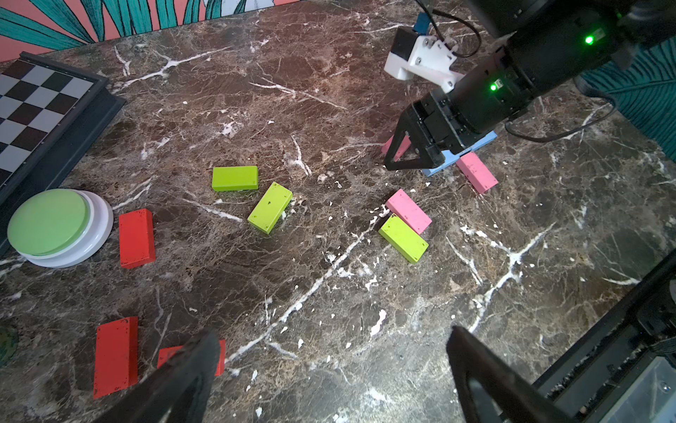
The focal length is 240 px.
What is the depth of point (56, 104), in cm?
30.6
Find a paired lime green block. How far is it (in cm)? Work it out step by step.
Position in the image: (236, 178)
Edges: (212, 179), (257, 177)
Apparent span = sqrt((257 - 212)**2 + (179 - 177)**2) = 45 px
Physical span ~ 5.9 cm
Distance = focal length * physical span / apparent span = 240 * 5.9 / 45 = 31.5 cm
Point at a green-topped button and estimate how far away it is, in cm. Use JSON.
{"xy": [60, 218], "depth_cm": 25.8}
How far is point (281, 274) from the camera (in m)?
0.29
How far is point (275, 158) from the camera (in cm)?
35.4
